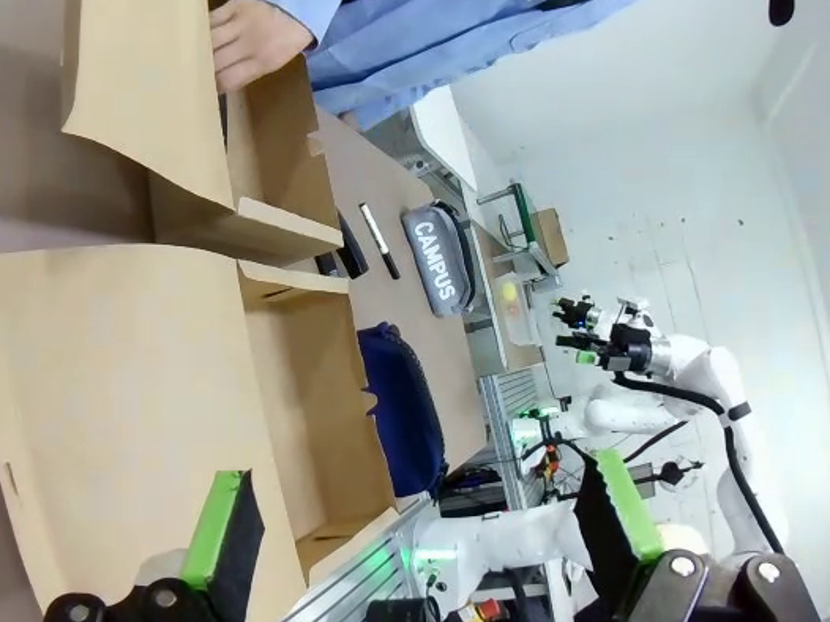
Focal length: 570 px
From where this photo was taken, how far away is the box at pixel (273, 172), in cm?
59.3 cm
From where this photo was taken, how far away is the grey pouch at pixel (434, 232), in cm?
105.9 cm
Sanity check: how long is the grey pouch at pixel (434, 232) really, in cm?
21.5 cm
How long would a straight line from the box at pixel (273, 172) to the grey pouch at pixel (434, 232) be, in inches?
20.1 in
